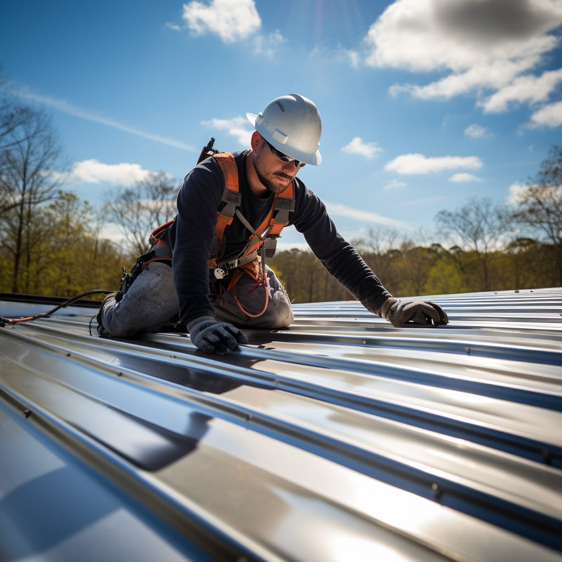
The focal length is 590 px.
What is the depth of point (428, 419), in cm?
123.0
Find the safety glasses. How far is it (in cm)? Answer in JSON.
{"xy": [285, 157], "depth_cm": 201.7}
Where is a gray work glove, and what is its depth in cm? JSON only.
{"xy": [412, 312], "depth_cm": 210.4}
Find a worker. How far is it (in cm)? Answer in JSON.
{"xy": [235, 246], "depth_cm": 216.6}
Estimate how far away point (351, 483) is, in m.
1.082
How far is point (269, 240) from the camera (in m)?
2.226
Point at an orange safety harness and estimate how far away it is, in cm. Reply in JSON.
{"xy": [255, 240], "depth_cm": 214.9}
